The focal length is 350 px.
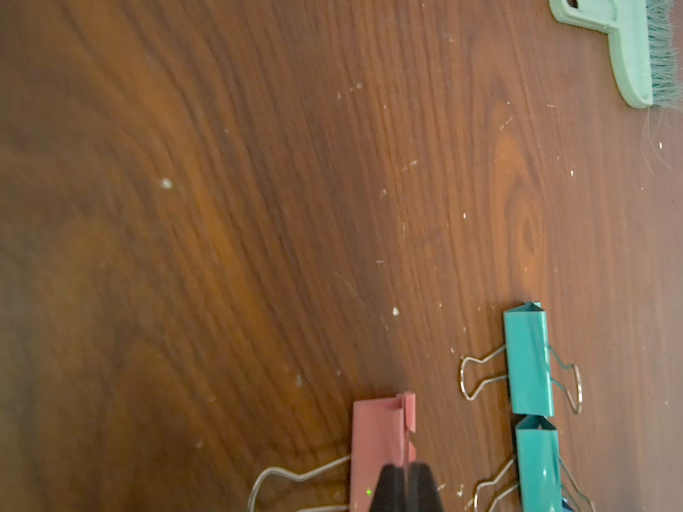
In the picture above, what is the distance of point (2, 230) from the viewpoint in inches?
3.57

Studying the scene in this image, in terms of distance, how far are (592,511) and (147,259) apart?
1.033 feet

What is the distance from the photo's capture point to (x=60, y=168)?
9.5cm

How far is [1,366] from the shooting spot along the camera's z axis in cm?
8.9

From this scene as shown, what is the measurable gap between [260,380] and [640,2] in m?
0.387

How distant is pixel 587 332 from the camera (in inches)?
8.75

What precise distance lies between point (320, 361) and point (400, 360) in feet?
0.118

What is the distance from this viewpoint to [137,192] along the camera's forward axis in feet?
0.334

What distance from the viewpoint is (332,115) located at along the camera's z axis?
12.9 centimetres

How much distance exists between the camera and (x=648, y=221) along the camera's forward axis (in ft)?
0.935

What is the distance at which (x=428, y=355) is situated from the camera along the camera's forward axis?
14.8cm

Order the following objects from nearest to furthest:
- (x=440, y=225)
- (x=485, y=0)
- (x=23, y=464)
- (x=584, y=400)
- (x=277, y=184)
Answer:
(x=23, y=464)
(x=277, y=184)
(x=440, y=225)
(x=485, y=0)
(x=584, y=400)

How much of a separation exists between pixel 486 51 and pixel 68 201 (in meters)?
0.182

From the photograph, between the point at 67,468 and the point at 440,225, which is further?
the point at 440,225

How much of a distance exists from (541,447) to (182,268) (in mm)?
178

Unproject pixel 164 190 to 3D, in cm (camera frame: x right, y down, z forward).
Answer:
(-4.6, -1.6, 10.4)

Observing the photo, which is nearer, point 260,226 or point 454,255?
point 260,226

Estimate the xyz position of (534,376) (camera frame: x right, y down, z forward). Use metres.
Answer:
(0.098, 0.057, 0.161)

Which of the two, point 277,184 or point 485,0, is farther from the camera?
point 485,0

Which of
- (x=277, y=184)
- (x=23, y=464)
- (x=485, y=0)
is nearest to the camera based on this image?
(x=23, y=464)

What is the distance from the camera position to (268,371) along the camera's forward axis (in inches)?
4.55

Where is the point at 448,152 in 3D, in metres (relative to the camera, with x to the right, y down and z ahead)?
(0.051, -0.045, 0.159)

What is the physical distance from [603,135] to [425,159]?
0.639 feet
